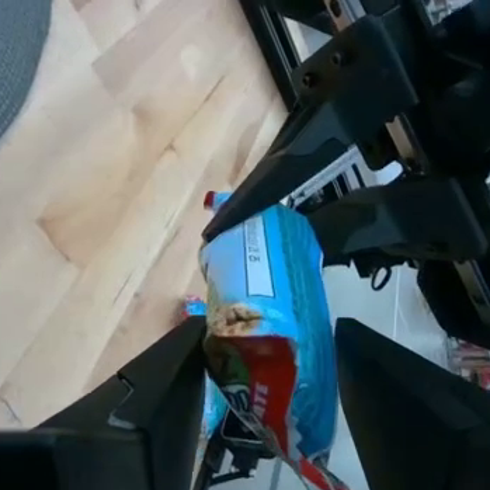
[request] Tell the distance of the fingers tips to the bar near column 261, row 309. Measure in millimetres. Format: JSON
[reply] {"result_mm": 12}
